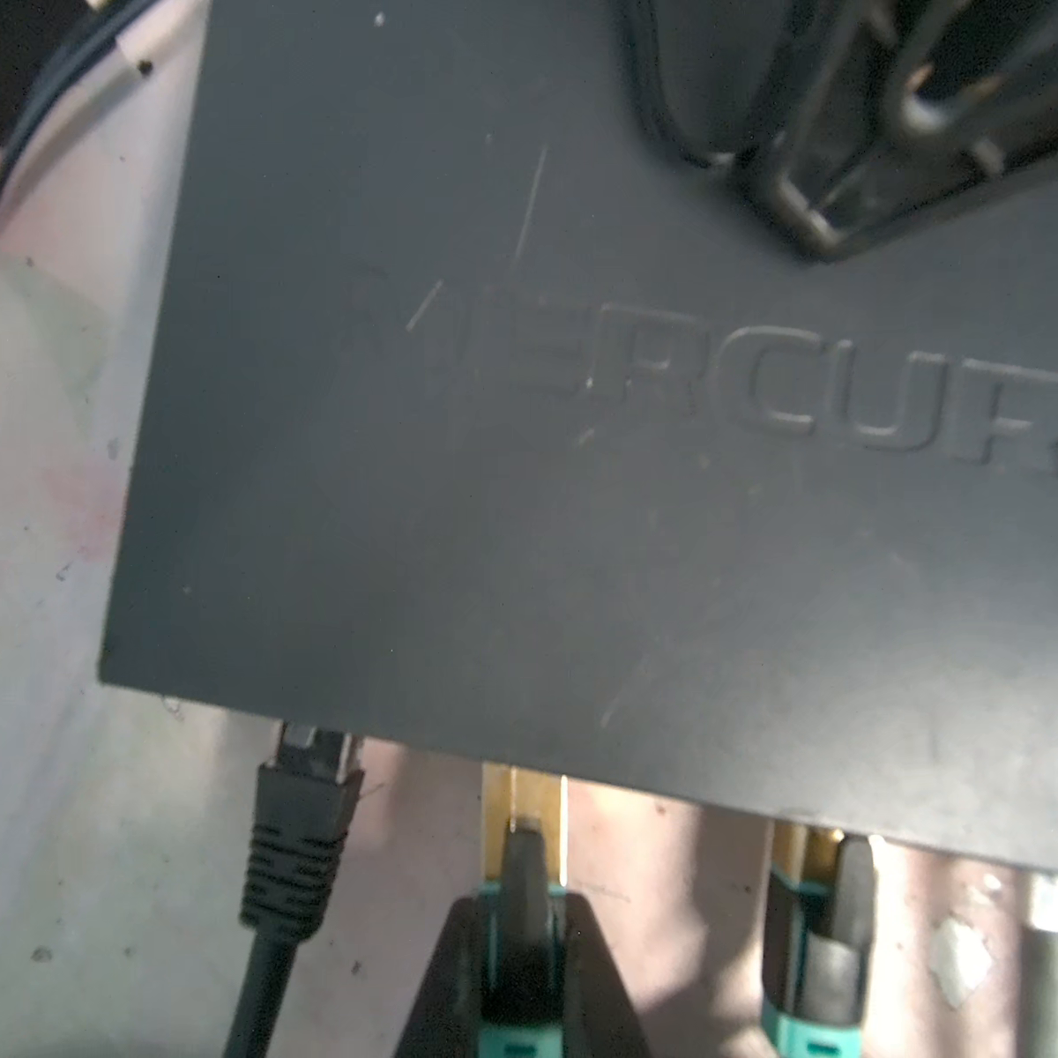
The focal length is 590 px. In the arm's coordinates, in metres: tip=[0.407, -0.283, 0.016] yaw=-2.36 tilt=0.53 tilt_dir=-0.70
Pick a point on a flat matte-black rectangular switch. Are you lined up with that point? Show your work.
Flat matte-black rectangular switch: pixel (699, 549)
Going straight down, the gripper lands at: (513, 914)
Offset right in the image ≈ 0.025 m
Offset up in the image ≈ 0.052 m
Image right, in the arm's axes = (cos(yaw), sin(yaw)) = (cos(-2.36), sin(-2.36)) = (-0.710, -0.704)
Image up, in the arm's axes = (-sin(yaw), cos(yaw)) = (0.704, -0.710)
Move = offset right × image right + offset up × image up = 0.025 × (-0.710, -0.704) + 0.052 × (0.704, -0.710) = (0.019, -0.055) m
Target = tip + move = (0.407, -0.283) + (0.019, -0.055) = (0.426, -0.338) m
Distance to move = √(0.019² + (-0.055)²) = 0.058 m
Lined up (within 0.02 m)? 0.058 ≥ 0.02, so no
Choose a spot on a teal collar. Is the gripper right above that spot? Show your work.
Teal collar: pixel (547, 912)
Going straight down, the gripper lands at: (513, 914)
Offset right in the image ≈ 0.005 m
Offset up in the image ≈ 0.006 m
Image right, in the arm's axes = (cos(yaw), sin(yaw)) = (cos(-2.36), sin(-2.36)) = (-0.710, -0.704)
Image up, in the arm's axes = (-sin(yaw), cos(yaw)) = (0.704, -0.710)
Move = offset right × image right + offset up × image up = 0.005 × (-0.710, -0.704) + 0.006 × (0.704, -0.710) = (0.001, -0.008) m
Target = tip + move = (0.407, -0.283) + (0.001, -0.008) = (0.408, -0.291) m
Distance to move = √(0.001² + (-0.008)²) = 0.008 m
Lined up (within 0.02 m)? 0.008 < 0.02, so yes
